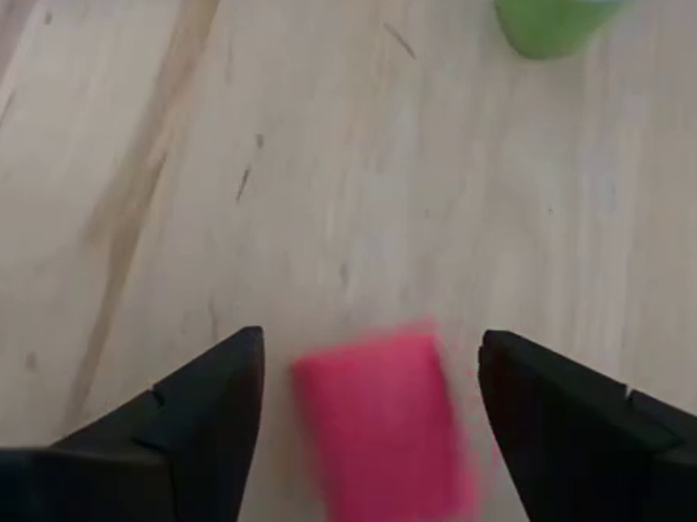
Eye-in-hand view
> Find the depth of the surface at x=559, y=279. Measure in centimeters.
14 cm
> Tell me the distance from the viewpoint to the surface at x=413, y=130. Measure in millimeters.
144 mm
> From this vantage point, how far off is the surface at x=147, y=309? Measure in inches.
5 in
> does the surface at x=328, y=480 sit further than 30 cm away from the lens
nope
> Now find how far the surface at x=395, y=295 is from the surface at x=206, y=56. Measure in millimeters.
83 mm
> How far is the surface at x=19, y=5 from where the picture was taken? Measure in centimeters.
13 cm
